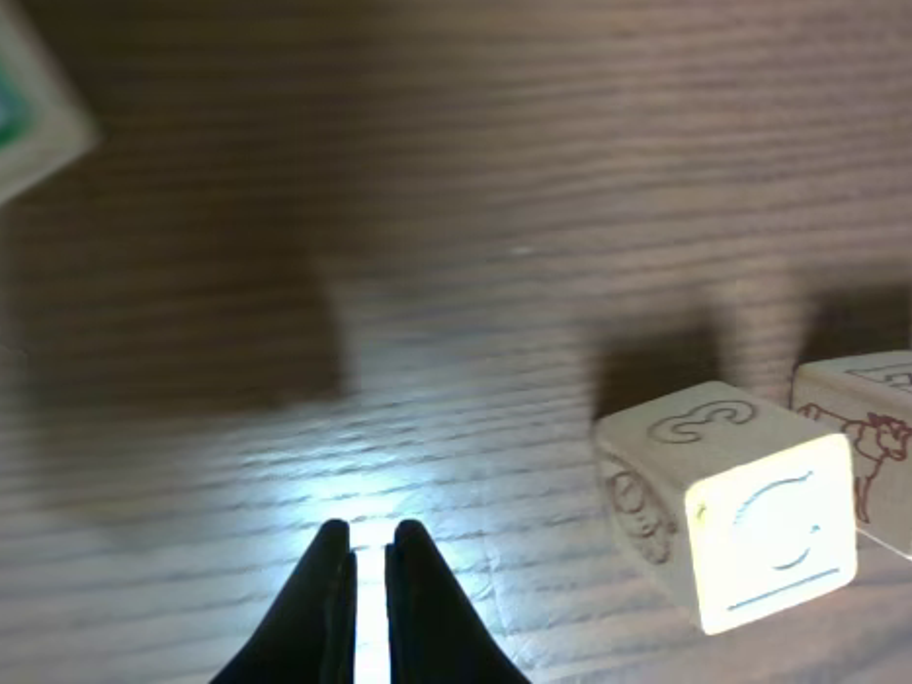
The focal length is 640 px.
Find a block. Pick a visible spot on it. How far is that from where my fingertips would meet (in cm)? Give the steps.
Where the fingertips would meet: pixel (359, 557), depth ≈ 9.5 cm
Block: pixel (723, 470), depth ≈ 10.3 cm
Ahead = object depth - fingertip depth = 10.3 - 9.5 = 0.8 cm
Right of the fingertips ≈ 5.9 cm
Down from the fingertips ≈ -1.1 cm
Distance = √(ahead² + right² + down²) = √(0.8² + 5.9² + (-1.1)²) = 6.1 cm
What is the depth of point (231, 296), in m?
0.113
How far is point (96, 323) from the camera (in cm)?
11.1
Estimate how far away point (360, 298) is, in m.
0.117
